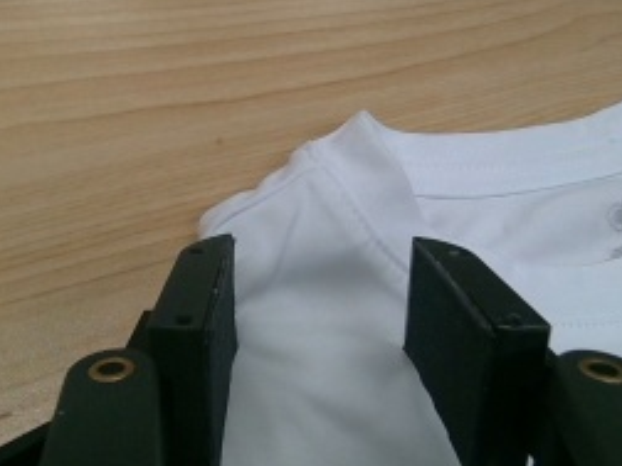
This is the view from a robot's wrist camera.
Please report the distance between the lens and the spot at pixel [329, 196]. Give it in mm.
About 138 mm
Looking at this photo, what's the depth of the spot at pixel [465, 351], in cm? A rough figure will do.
About 8 cm
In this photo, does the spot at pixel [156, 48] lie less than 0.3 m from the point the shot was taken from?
Yes
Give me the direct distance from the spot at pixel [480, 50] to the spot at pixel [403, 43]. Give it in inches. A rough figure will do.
About 1 in
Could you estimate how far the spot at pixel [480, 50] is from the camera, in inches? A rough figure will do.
About 7 in
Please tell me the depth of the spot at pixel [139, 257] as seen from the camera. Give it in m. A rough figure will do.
About 0.12 m
